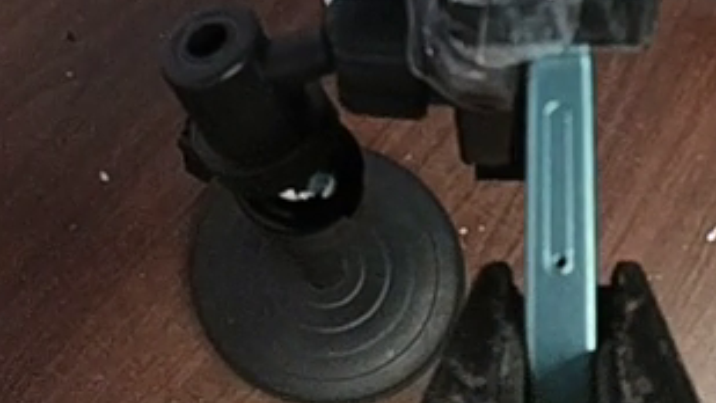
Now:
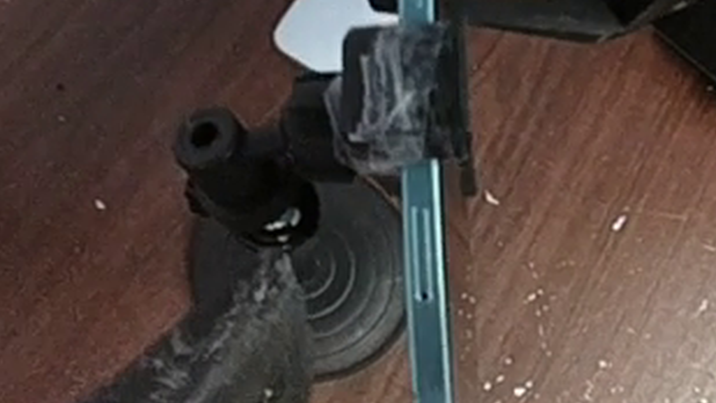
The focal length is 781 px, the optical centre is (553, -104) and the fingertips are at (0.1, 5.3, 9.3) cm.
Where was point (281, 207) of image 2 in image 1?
[308, 167]
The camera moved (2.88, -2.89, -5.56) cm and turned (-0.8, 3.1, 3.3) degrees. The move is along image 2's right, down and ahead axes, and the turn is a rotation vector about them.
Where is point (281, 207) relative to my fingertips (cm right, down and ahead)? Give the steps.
Same point in image 1: (308, 167)
Lens distortion: too large to triangulate
Depth ≈ 16.8 cm
Right of the camera ≈ -6.5 cm
Down from the camera ≈ 7.4 cm
Offset = (right, down, depth) - fingertips = (-6.5, 7.4, 16.8) - (0.1, 5.3, 9.3) = (-6.6, 2.1, 7.5) cm
If I closed now, would that point be between the fingertips? no
